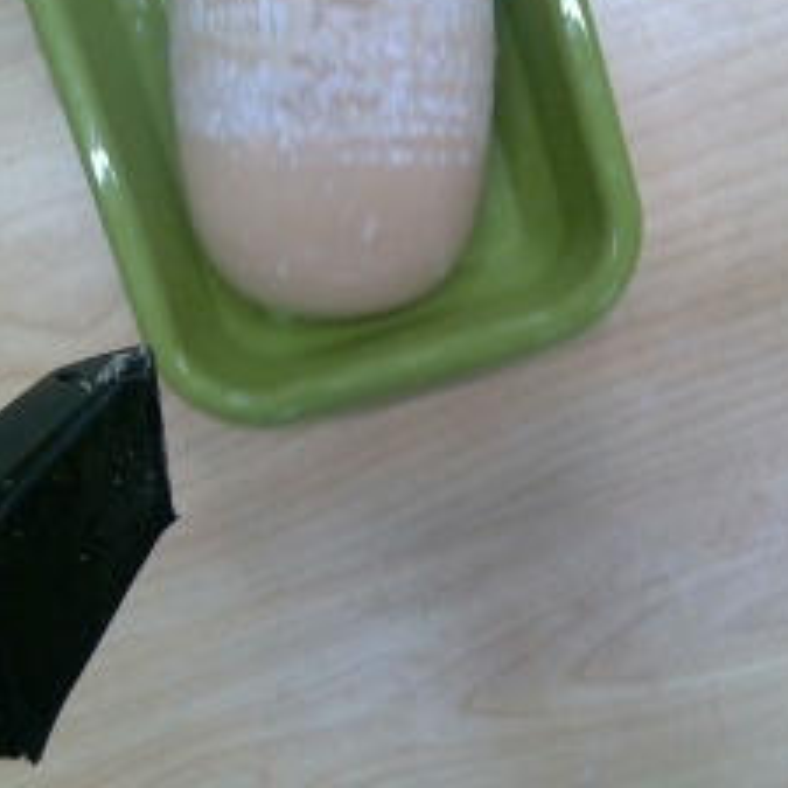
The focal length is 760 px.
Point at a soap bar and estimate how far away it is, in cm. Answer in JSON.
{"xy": [330, 40], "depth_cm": 12.7}
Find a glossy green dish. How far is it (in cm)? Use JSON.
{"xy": [264, 365], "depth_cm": 15.5}
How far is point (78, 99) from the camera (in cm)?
13.2
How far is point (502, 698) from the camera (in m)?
0.188
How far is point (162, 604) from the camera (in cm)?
18.4
